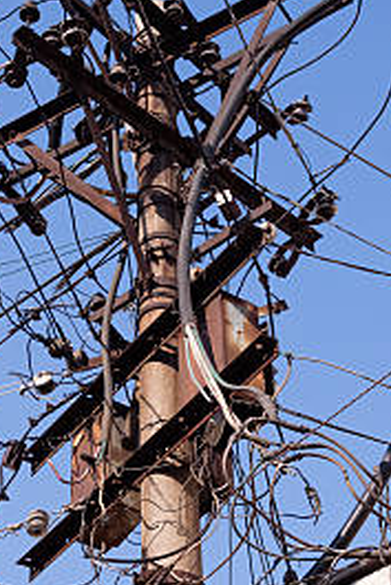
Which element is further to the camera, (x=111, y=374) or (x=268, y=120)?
(x=268, y=120)

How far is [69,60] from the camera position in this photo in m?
7.66

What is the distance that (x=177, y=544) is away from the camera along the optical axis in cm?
700

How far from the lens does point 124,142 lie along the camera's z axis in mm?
8736

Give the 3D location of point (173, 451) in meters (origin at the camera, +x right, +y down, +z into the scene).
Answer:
(-0.10, 0.74, 7.31)

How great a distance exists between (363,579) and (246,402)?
2010mm

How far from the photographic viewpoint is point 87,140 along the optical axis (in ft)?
29.7

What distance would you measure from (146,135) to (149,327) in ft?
3.45

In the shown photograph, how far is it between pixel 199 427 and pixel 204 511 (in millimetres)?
595

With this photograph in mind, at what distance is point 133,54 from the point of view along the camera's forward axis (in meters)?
8.55

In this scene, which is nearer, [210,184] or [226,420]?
[226,420]

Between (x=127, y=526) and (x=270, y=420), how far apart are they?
1437 mm

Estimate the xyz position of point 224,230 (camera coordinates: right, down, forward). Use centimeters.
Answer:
(16, -34, 847)

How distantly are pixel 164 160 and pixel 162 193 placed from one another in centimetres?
21

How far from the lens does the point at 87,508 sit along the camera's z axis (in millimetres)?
7760

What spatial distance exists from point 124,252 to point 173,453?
1848 millimetres

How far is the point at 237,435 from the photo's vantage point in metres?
6.57

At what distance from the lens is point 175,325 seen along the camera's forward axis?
7.62 m

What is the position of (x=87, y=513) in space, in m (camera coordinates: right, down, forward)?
(-0.54, 1.10, 7.78)

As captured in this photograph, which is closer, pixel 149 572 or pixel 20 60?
pixel 149 572

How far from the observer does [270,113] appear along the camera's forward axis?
921 cm
